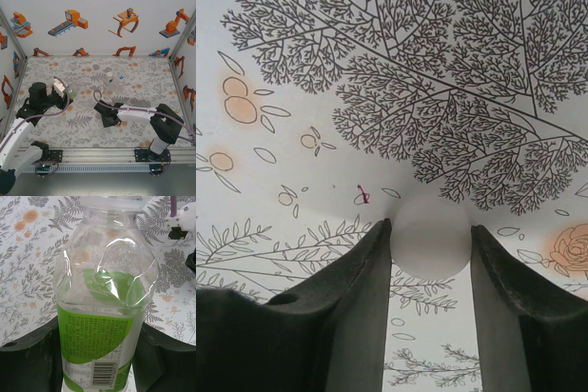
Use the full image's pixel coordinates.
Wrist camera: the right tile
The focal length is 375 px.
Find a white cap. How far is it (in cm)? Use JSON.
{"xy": [428, 231], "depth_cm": 13.7}
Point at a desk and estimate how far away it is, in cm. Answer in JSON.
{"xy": [587, 61], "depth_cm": 11.6}
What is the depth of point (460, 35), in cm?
11.3
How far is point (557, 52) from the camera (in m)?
0.12
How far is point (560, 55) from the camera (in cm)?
11.5
